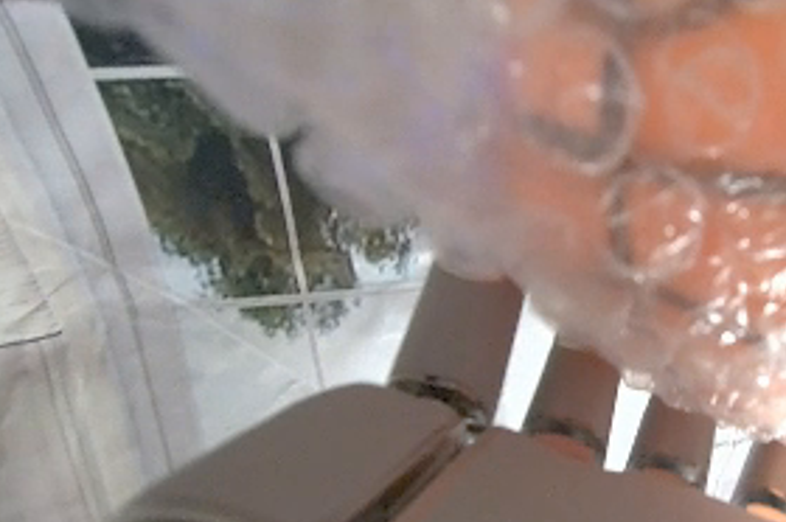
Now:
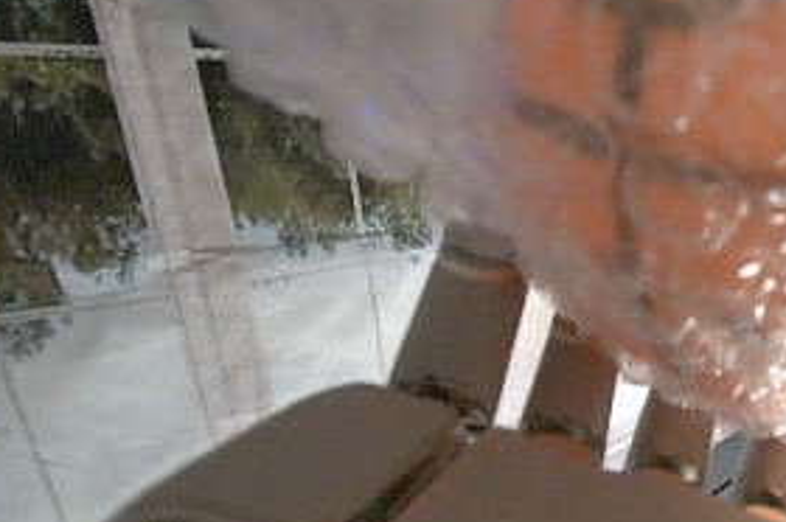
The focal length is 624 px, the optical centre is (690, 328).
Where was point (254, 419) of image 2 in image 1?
hidden
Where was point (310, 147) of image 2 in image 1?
hidden
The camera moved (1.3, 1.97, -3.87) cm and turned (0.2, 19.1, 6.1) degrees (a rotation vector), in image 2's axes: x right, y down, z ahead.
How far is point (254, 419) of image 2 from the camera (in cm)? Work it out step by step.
Same point in image 1: hidden, so can't triangulate
Estimated depth ≈ 42.7 cm
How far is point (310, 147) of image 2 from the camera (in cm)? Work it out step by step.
Same point in image 1: hidden, so can't triangulate
Estimated depth ≈ 40.7 cm
